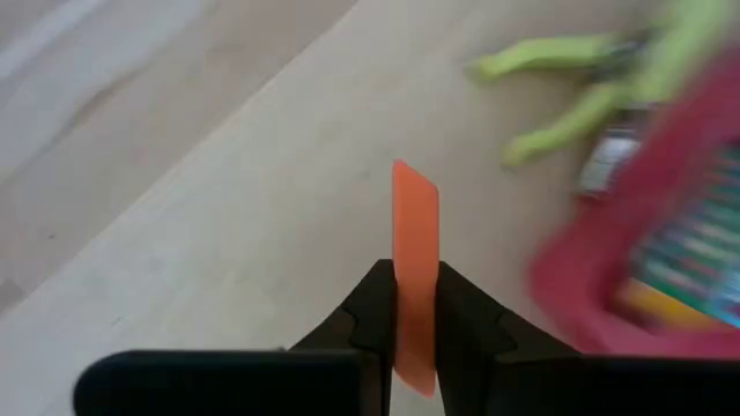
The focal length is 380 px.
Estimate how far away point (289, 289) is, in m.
0.208
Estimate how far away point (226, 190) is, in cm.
20.1
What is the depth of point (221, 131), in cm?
20.0
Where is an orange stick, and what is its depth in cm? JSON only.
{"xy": [413, 250], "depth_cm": 9.3}
